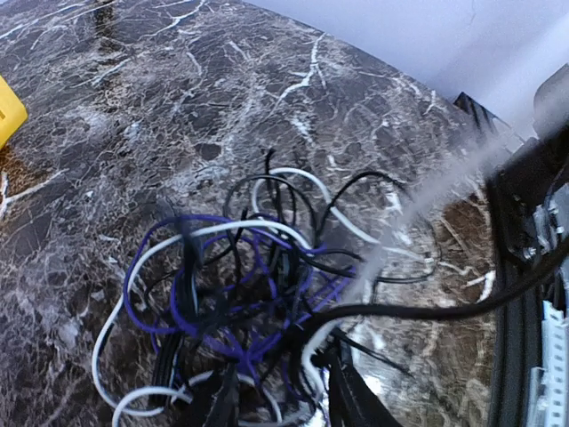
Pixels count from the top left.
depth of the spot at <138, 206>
15.6 centimeters
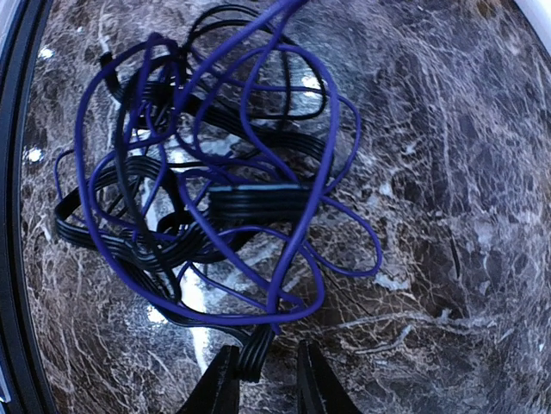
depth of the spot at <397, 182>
11.3 centimeters
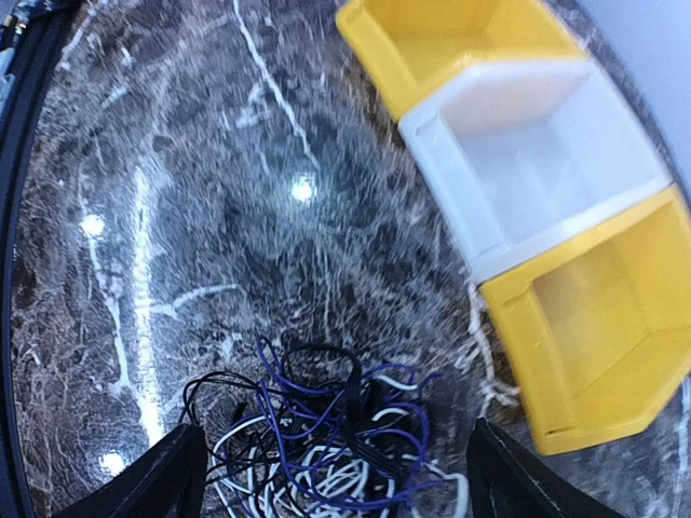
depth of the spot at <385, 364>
21.7 centimeters
